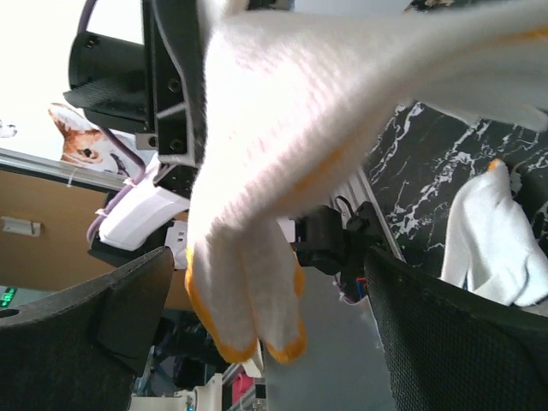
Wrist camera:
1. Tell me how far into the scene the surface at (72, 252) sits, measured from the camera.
44.0in
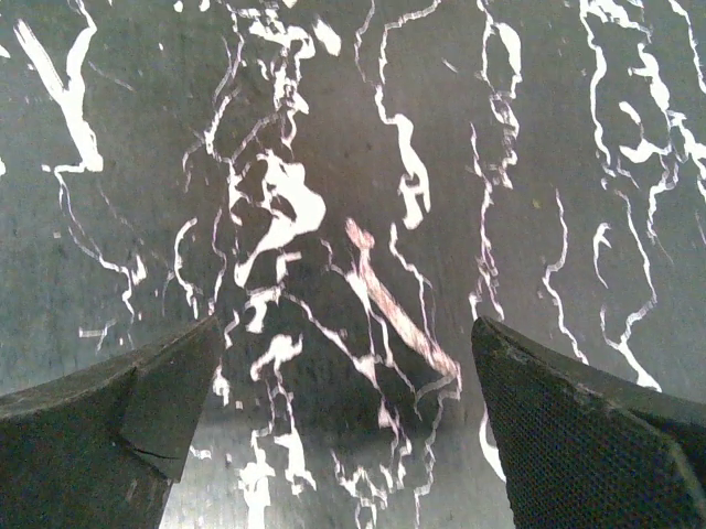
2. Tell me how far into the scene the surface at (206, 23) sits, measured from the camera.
7.8in
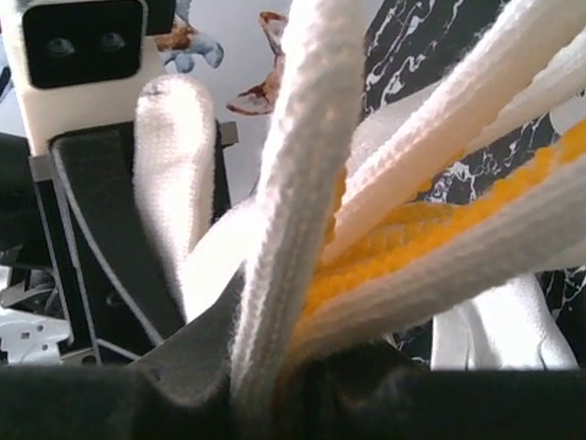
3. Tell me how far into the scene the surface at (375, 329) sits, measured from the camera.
3.0in
